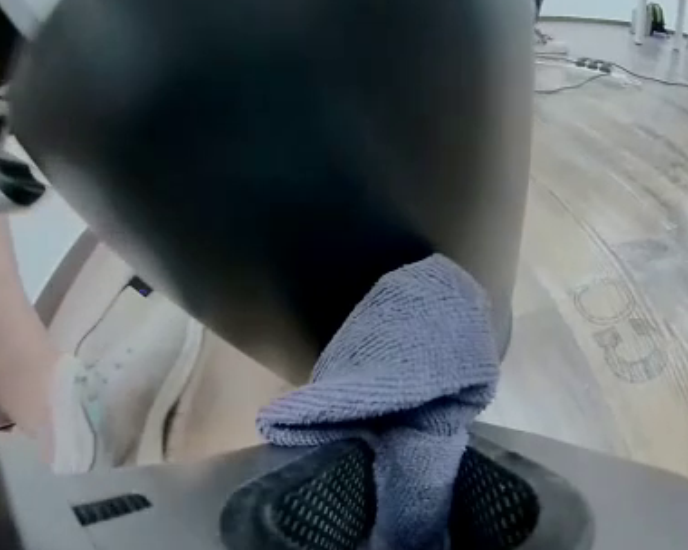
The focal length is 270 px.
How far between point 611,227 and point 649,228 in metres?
0.053

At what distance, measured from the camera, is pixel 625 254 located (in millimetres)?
195

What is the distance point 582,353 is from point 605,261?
117 mm

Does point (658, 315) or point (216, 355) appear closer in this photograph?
point (658, 315)

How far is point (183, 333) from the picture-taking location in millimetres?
345

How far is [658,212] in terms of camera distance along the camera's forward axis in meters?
0.201

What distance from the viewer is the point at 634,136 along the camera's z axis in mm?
302

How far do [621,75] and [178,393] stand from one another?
1.268m

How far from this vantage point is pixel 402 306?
78mm

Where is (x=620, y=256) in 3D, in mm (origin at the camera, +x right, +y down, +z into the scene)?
(287, -24, 197)

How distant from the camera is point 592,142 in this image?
0.331 m

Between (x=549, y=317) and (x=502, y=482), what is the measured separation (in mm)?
203

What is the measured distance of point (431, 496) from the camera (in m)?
0.071

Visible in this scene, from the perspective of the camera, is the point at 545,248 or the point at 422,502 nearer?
the point at 422,502

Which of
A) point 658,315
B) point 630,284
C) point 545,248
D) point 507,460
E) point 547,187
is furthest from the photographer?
point 547,187

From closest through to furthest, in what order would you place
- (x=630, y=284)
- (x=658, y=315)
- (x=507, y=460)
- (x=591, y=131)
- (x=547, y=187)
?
1. (x=507, y=460)
2. (x=658, y=315)
3. (x=630, y=284)
4. (x=547, y=187)
5. (x=591, y=131)

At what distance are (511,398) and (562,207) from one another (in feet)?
0.834

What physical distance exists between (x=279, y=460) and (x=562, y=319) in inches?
9.60

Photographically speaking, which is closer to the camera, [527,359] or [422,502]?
[422,502]

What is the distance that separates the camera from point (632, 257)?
188mm

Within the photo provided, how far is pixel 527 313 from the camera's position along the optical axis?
0.690ft

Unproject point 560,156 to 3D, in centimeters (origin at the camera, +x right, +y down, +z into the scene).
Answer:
(33.6, -20.0, 33.2)

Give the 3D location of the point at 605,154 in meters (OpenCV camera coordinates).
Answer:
(0.413, -0.209, 0.299)
